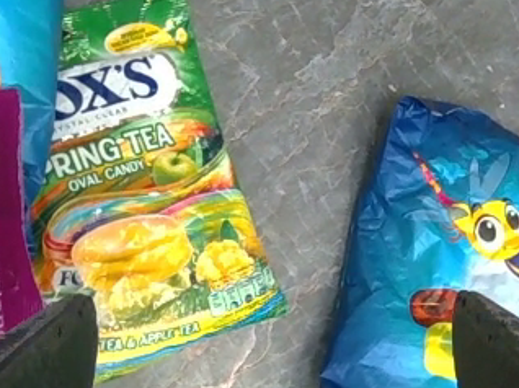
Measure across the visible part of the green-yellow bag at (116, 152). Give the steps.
Actual size ≈ 16.3 cm
Endpoints: (70, 11), (181, 349)
Size in the image = √((181 − 70)² + (349 − 11)²) = 356 px
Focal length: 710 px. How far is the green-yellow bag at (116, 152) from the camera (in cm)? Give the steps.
Distance from the camera = focal length × actual size ÷ size in the image = 710 × 16.3 ÷ 356 = 32.5 cm
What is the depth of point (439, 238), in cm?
36.8
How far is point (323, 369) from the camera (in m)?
0.36
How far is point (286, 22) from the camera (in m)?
0.37
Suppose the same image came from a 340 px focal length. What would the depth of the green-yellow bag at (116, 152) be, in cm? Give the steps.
Distance from the camera = focal length × actual size ÷ size in the image = 340 × 16.3 ÷ 356 = 15.6 cm
